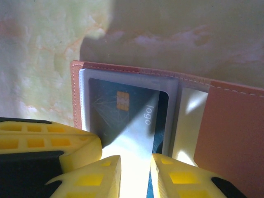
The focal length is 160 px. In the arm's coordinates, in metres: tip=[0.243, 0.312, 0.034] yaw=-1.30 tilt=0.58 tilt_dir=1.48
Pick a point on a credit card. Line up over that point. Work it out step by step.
Credit card: pixel (124, 112)
Going straight down, the gripper lands at: (140, 157)
Offset right in the picture: about -0.010 m
Offset up in the picture: about 0.028 m
Picture right, in the arm's axes = (cos(yaw), sin(yaw)) = (cos(-1.30), sin(-1.30)) = (0.267, -0.964)
Picture up, in the arm's axes = (-sin(yaw), cos(yaw)) = (0.964, 0.267)
Move = offset right * picture right + offset up * picture up = -0.010 * (0.267, -0.964) + 0.028 * (0.964, 0.267) = (0.024, 0.017) m
Target = tip + move = (0.243, 0.312) + (0.024, 0.017) = (0.267, 0.329) m
Distance to move = sqrt(0.024^2 + 0.017^2) = 0.029 m
Lined up already (within 0.02 m)? 0.029 >= 0.02, so no
